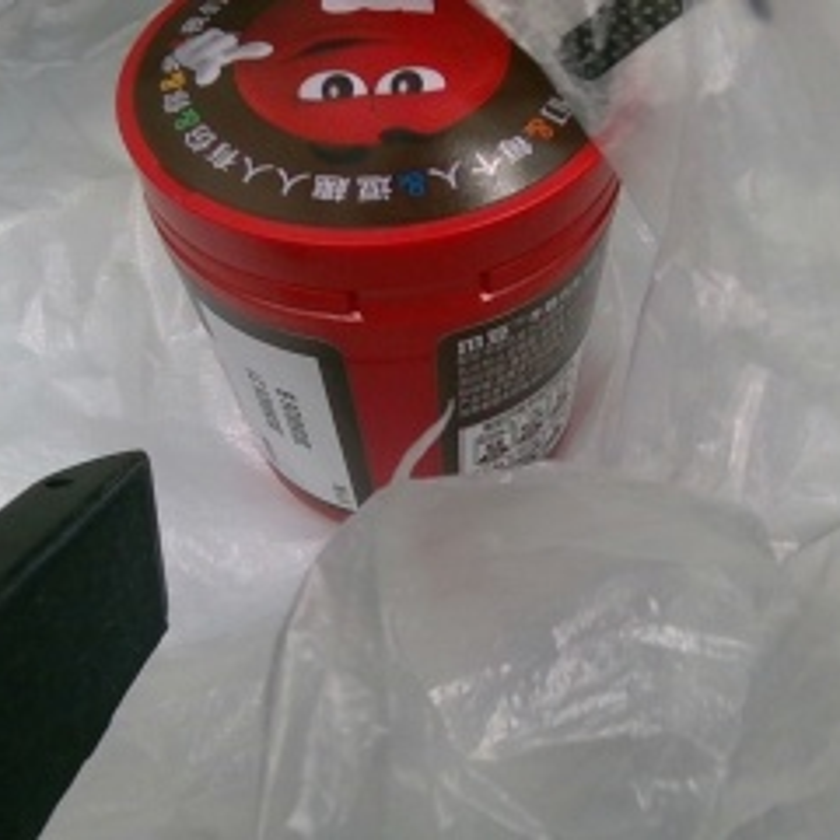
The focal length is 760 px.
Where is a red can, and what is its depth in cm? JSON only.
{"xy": [383, 180], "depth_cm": 8.3}
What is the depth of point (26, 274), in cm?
17.1
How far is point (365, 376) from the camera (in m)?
0.099
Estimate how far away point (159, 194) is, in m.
0.087
